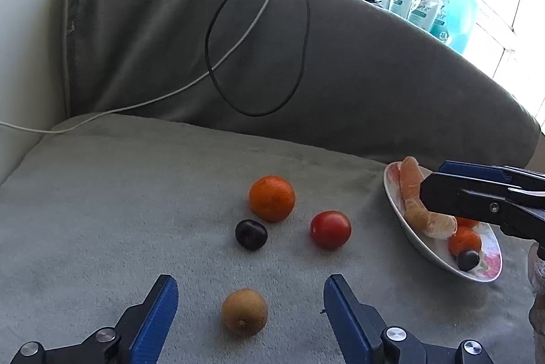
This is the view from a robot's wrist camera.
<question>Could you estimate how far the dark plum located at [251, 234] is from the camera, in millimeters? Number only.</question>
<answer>195</answer>
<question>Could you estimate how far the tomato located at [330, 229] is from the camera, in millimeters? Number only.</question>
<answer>207</answer>
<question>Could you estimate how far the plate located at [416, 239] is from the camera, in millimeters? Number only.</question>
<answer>203</answer>
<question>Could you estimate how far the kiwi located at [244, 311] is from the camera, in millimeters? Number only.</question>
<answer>142</answer>
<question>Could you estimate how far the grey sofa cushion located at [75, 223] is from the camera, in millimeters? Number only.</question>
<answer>177</answer>
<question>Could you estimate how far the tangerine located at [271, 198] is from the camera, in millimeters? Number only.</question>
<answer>212</answer>
